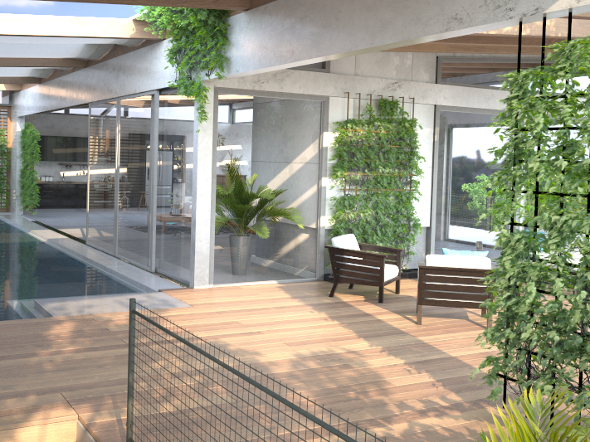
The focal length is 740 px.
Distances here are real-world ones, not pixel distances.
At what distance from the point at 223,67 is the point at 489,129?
5387mm

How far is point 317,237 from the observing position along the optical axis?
1063 cm

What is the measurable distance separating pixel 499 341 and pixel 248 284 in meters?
5.29

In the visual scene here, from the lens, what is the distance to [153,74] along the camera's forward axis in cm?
1085

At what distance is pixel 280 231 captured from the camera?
1030 centimetres

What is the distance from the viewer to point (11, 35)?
9.41 meters

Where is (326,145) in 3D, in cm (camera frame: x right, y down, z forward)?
(45, -108, 1052)

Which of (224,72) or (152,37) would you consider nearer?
(224,72)

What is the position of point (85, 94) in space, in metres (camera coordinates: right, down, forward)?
(-4.09, -2.47, 14.09)

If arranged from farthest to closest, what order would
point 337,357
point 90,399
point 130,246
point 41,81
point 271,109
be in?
point 41,81 → point 130,246 → point 271,109 → point 337,357 → point 90,399

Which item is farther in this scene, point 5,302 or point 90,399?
point 5,302

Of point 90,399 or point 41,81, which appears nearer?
point 90,399

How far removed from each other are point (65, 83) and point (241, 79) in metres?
7.19

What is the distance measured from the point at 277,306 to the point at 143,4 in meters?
3.72

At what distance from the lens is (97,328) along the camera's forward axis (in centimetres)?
722

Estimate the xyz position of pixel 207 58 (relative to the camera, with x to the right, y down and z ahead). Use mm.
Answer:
(-1054, -1950, 8706)

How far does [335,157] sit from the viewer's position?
10.5 m

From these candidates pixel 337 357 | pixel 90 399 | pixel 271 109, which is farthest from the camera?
pixel 271 109

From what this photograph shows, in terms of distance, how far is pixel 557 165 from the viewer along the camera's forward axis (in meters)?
4.78

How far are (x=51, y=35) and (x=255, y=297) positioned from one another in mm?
4436

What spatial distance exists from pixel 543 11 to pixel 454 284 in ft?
12.4

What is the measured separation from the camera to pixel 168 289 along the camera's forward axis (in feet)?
31.3

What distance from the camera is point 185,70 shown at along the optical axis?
363 inches
